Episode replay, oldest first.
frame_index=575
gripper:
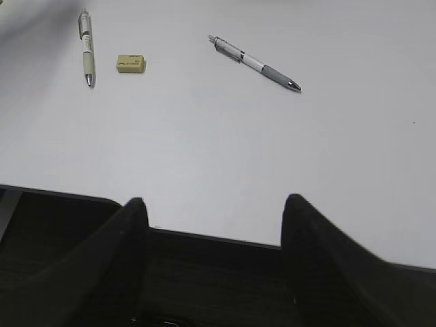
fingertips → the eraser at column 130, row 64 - 35.4 centimetres
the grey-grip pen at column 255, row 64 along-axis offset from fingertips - 32.6 centimetres
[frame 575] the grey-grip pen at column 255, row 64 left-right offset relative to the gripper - Right: 5.6 centimetres
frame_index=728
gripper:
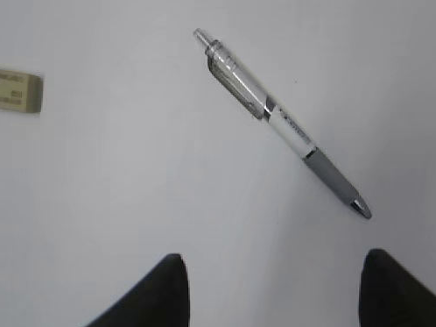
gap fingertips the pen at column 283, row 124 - 14.1 centimetres
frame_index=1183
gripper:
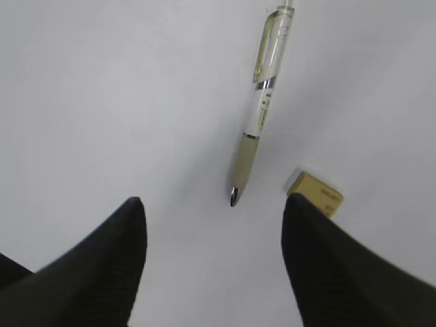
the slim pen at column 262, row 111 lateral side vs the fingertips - Right
